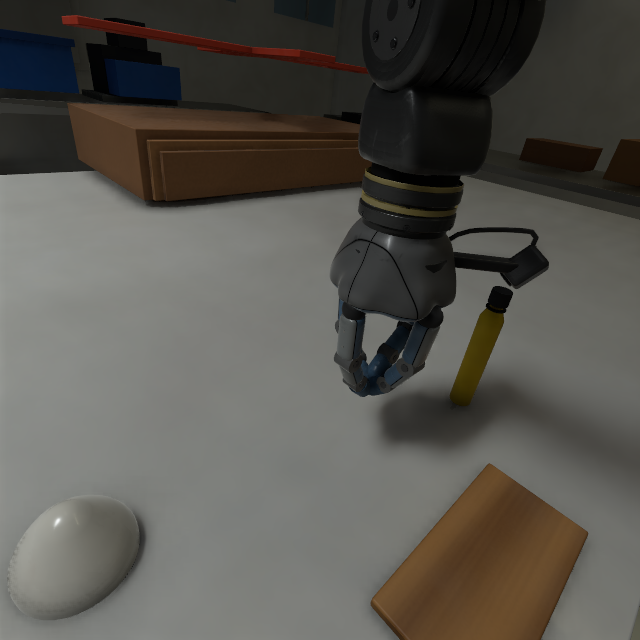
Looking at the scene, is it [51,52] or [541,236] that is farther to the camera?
[51,52]

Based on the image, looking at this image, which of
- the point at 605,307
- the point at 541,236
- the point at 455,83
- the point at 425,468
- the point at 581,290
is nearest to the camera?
the point at 455,83

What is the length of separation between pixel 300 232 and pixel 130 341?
0.462 m

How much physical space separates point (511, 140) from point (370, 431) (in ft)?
16.186

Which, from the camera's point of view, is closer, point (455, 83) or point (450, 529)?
point (455, 83)

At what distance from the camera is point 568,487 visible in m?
0.330

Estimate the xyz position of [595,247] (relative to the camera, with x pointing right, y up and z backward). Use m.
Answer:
(0.678, 0.178, -0.952)

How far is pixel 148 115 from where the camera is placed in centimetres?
96.2

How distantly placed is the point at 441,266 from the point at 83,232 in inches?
26.78

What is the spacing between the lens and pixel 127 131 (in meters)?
0.784

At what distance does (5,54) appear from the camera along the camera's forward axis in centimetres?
220.2

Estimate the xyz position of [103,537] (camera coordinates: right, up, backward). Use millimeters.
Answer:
(-128, -128, -228)

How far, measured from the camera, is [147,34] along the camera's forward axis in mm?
842

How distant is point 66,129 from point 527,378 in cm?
481.9

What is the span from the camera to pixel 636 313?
647mm

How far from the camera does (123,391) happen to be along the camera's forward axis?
36.9 cm

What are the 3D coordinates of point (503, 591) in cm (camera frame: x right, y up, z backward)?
(11.7, -17.3, -24.6)

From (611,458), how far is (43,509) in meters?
0.474

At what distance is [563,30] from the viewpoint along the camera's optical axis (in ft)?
12.173

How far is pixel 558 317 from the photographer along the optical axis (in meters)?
0.603

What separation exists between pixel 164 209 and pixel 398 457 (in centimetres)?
74.3

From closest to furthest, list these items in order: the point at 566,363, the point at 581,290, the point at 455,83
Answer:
the point at 455,83 → the point at 566,363 → the point at 581,290

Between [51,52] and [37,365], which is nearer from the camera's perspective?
[37,365]
